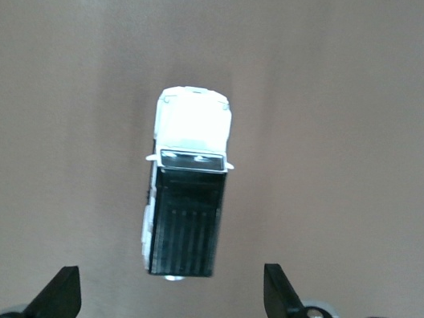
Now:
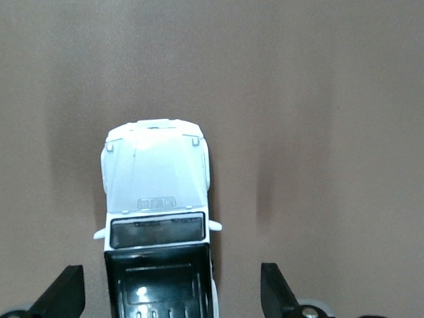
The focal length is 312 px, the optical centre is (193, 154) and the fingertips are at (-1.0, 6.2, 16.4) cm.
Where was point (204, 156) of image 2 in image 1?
[229, 119]
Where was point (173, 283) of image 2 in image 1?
[199, 194]
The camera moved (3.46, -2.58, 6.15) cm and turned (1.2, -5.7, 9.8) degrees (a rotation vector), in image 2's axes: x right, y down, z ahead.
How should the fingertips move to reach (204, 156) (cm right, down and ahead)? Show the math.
In image 1: (229, 119)
Lens distortion: small
Without the rotation = (229, 119) rotated by (-1.2, 5.7, -9.8) degrees = (255, 117)
Shift in x = 255 − 204 = 51 px
Pixels from centre = 255 − 193 = 62 px
Depth = (focal length × move right − pixels from centre × move ahead) ÷ shift = (312 × 3.46 − 62 × 6.15) ÷ 51 = (1079.52 − 381.3) ÷ 51 = 698.22 ÷ 51 = 13.7 cm
Right of the camera = (x − centre x) × depth ÷ focal length = (204 − 193) × 13.7 ÷ 312 = 0.5 cm
Down from the camera = (y − centre y) × depth ÷ focal length = (156 − 154) × 13.7 ÷ 312 = 0.1 cm
Offset = (right, down, depth) − fingertips = (0.5, 0.1, 13.7) − (-1.0, 6.2, 16.4) = (1.5, -6.1, -2.7) cm
Between the fingers? no
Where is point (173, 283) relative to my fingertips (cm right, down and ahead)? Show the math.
In image 1: (199, 194)
Lens distortion: small
Without the rotation = (199, 194) rotated by (-1.2, 5.7, -9.8) degrees = (238, 197)
Shift in y = 197 − 283 = -86 px
Pixels from centre = 197 − 154 = 43 px
Depth = (focal length × move down − pixels from centre × move ahead) ÷ shift = (312 × (-2.58) − 43 × 6.15) ÷ (-86) = (-804.96 − 264.45) ÷ (-86) = -1069.41 ÷ (-86) = 12.4 cm
Right of the camera = (x − centre x) × depth ÷ focal length = (173 − 193) × 12.4 ÷ 312 = -0.8 cm
Down from the camera = (y − centre y) × depth ÷ focal length = (283 − 154) × 12.4 ÷ 312 = 5.1 cm
Offset = (right, down, depth) − fingertips = (-0.8, 5.1, 12.4) − (-1.0, 6.2, 16.4) = (0.2, -1.1, -4.0) cm
Between the fingers? maybe
